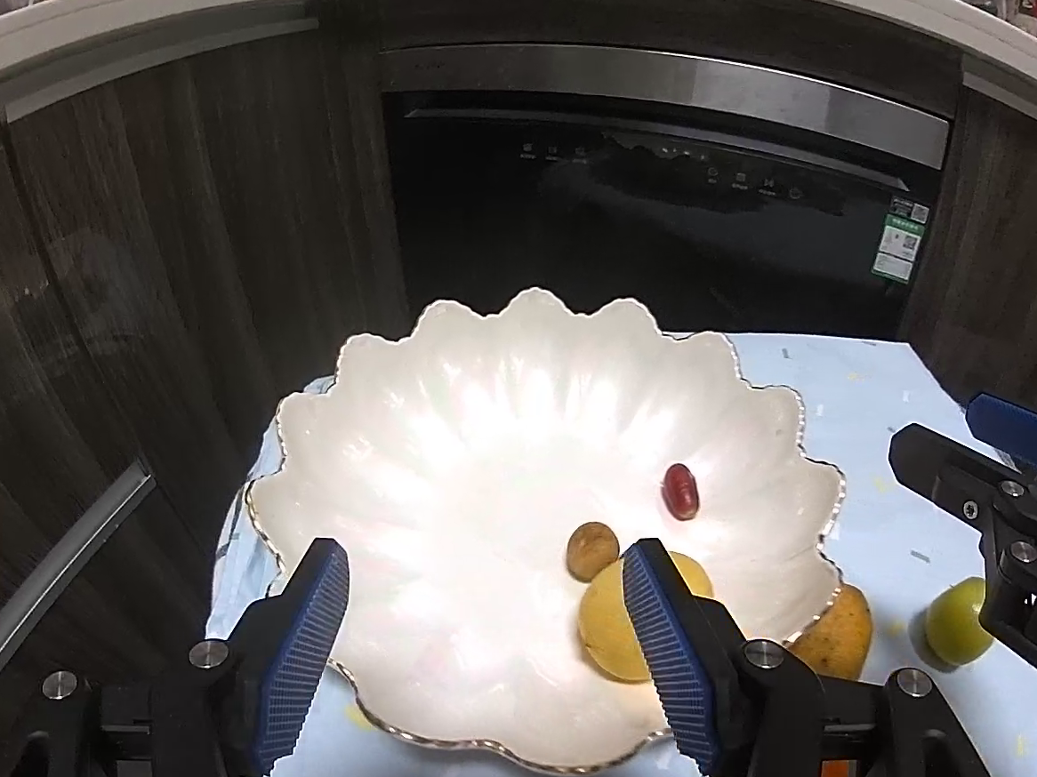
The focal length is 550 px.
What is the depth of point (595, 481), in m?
0.317
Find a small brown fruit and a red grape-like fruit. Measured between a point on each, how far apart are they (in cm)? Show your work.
Small brown fruit: at (592, 548), depth ≈ 25.2 cm
Red grape-like fruit: at (681, 491), depth ≈ 28.6 cm
Gap across the image ≈ 6.1 cm
Depth gap = 28.6 - 25.2 = 3.4 cm
Straight-line distance = √(gap across the image² + depth gap²) = √(6.1² + 3.4²) = 7.0 cm
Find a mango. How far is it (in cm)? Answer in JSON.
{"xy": [840, 636], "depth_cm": 19.7}
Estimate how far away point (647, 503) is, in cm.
30.1
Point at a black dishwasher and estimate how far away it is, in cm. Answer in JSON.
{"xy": [662, 204], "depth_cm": 49.3}
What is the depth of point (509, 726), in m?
0.183
